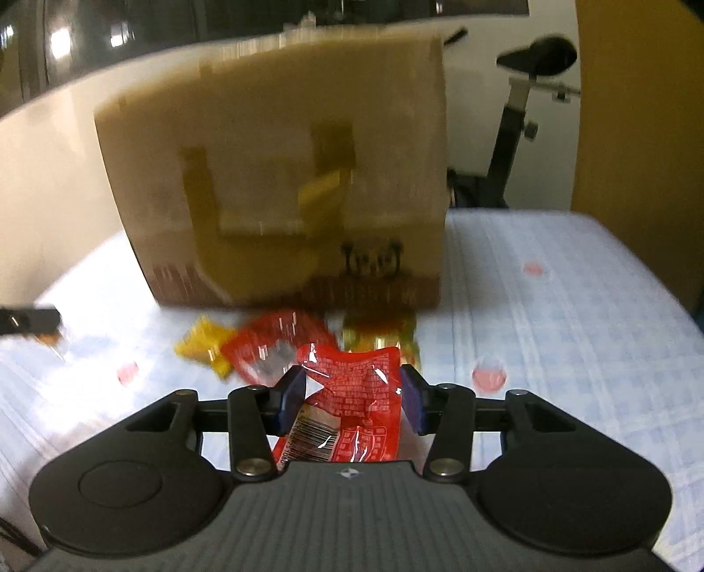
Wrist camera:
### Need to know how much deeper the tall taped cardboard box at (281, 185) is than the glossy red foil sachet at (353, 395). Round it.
The tall taped cardboard box at (281, 185) is 9 centimetres farther back.

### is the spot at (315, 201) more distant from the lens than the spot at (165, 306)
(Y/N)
N

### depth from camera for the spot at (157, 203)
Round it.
Roughly 25 centimetres.

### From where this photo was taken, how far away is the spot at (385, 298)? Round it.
Approximately 27 centimetres.

